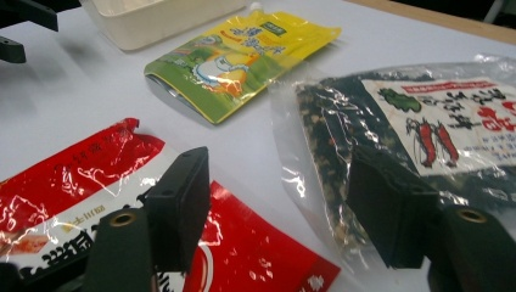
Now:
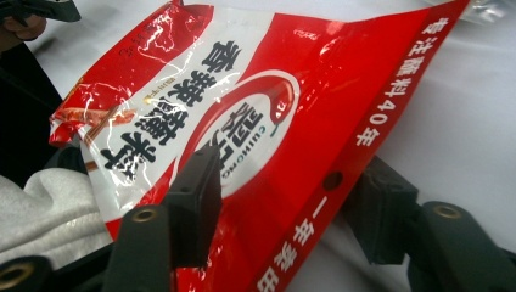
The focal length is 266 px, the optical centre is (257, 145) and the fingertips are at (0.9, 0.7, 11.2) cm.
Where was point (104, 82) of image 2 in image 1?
[24, 196]
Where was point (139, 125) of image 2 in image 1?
[46, 259]
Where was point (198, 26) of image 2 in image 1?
[145, 155]
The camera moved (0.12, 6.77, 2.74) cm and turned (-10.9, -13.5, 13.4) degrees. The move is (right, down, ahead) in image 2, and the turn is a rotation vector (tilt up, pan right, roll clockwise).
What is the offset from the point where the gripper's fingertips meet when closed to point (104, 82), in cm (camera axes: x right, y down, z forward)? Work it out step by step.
Match in image 1: (24, 196)
Lens distortion: small
Corrected for the turn = (24, 196) rotated by (10.9, 13.5, -13.4) degrees = (131, 178)
Parallax in y = 178 - 82 = 96 px
Pixels from centre = 178 - 145 = 33 px
Depth = (focal length * move down - pixels from centre * move ahead) / parallax = (266 * 6.77 - 33 * 2.74) / 96 = (1800.82 - 90.42) / 96 = 1710.4 / 96 = 17.8 cm
Right of the camera: about -10.4 cm
Down from the camera: about -4.3 cm
Offset = (right, down, depth) - fingertips = (-10.4, -4.3, 17.8) - (0.9, 0.7, 11.2) = (-11.3, -5.0, 6.6) cm
Would closing now pinch that exact spot? no
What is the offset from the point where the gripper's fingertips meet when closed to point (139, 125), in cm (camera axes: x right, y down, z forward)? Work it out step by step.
Match in image 1: (46, 259)
Lens distortion: small
Corrected for the turn = (46, 259) rotated by (10.9, 13.5, -13.4) degrees = (162, 223)
Parallax in y = 223 - 125 = 98 px
Pixels from centre = 223 - 145 = 78 px
Depth = (focal length * move down - pixels from centre * move ahead) / parallax = (266 * 6.77 - 78 * 2.74) / 98 = (1800.82 - 213.72) / 98 = 1587.1 / 98 = 16.2 cm
Right of the camera = (x - centre x) * depth / focal length = (139 - 257) * 16.2 / 266 = -7.2 cm
Down from the camera = (y - centre y) * depth / focal length = (125 - 145) * 16.2 / 266 = -1.2 cm
Offset = (right, down, depth) - fingertips = (-7.2, -1.2, 16.2) - (0.9, 0.7, 11.2) = (-8.1, -1.9, 5.0) cm
Would closing now pinch that exact spot? no
